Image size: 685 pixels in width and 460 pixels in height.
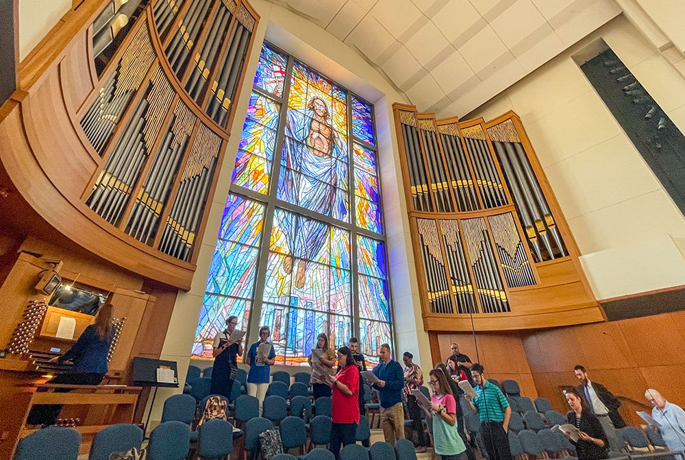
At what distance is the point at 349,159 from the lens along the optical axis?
27.1 ft

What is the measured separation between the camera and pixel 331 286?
6402 mm

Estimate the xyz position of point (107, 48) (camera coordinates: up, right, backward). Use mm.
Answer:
(1797, -2322, -3486)

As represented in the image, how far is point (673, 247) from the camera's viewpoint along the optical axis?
5.58 m

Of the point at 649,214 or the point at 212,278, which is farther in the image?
the point at 649,214

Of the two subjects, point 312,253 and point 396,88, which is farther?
point 396,88

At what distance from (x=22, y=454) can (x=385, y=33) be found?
1043 cm

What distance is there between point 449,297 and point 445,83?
648 centimetres

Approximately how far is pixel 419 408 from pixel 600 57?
894 cm

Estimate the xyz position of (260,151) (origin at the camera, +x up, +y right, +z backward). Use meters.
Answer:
(1.47, -1.54, -6.62)

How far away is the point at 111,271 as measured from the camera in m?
3.62

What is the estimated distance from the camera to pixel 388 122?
30.1ft

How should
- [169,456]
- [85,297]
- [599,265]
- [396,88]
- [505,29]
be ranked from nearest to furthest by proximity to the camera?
[169,456] → [85,297] → [599,265] → [505,29] → [396,88]

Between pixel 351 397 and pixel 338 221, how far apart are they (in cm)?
452

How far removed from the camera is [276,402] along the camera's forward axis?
11.5ft

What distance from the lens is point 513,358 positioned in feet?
21.6

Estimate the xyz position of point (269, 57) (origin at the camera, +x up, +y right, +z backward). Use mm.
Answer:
(3939, -1671, -8070)

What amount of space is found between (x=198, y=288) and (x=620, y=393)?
250 inches

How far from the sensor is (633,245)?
591 centimetres

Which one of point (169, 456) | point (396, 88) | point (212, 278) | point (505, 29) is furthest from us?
point (396, 88)

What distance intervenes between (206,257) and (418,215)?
473 cm

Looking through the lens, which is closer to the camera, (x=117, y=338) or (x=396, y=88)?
(x=117, y=338)

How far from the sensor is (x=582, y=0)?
26.0 ft
